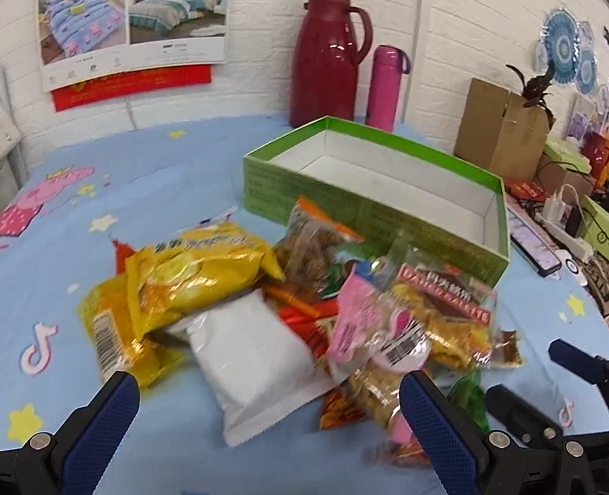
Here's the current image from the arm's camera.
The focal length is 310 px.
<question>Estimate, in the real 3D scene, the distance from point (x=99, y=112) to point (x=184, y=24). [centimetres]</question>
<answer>About 26 cm</answer>
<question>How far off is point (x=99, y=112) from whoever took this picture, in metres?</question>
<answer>About 0.54 m</answer>
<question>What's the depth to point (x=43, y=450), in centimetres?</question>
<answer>About 4 cm</answer>
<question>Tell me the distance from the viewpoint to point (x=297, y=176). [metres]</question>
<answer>About 0.30 m</answer>
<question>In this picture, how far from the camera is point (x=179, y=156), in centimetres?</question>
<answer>About 48 cm</answer>
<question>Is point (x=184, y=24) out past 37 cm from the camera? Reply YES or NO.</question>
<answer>YES</answer>
